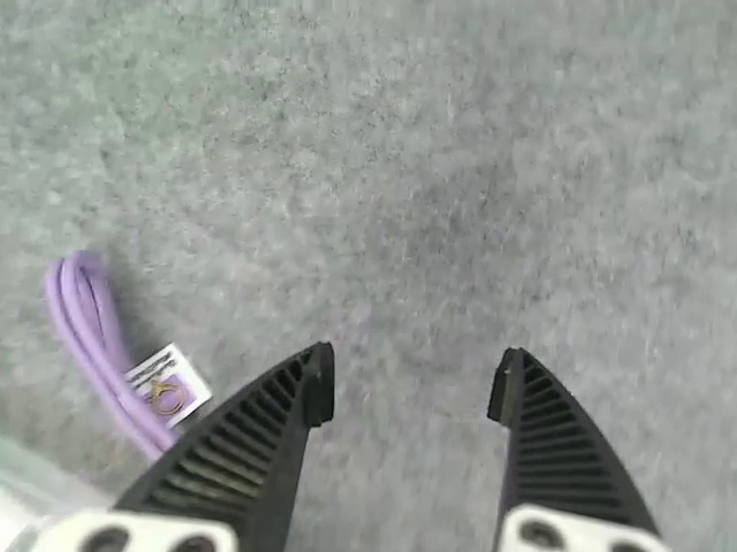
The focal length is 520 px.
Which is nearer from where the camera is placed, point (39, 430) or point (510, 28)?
point (39, 430)

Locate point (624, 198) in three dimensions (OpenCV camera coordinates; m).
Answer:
(0.123, -0.040, 0.261)

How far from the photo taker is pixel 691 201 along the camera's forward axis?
264mm

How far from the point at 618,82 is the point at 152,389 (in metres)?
0.273

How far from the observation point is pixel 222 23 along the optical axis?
25.6 centimetres

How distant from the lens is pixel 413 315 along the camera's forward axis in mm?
242

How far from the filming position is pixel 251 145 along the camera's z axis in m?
0.248

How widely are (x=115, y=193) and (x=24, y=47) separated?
0.085m

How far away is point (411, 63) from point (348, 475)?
0.657 feet

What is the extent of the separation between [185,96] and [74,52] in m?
0.056

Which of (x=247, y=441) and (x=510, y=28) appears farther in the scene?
(x=510, y=28)

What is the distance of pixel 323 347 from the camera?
126mm

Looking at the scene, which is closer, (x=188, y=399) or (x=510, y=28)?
(x=188, y=399)

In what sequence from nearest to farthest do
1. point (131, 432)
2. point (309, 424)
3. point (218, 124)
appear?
1. point (309, 424)
2. point (131, 432)
3. point (218, 124)

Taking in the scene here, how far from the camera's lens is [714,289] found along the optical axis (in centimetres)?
25.8

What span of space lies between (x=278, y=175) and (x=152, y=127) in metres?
0.062

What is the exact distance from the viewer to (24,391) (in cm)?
22.3

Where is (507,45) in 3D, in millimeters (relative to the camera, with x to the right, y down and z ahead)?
(66, -120, 269)

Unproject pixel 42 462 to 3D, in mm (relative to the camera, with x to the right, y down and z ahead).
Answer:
(-142, 78, 219)

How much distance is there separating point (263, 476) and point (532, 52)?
25.6 cm

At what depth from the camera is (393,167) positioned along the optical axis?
253 mm

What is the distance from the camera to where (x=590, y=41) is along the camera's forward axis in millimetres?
274

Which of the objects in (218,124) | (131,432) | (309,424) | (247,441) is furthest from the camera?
(218,124)
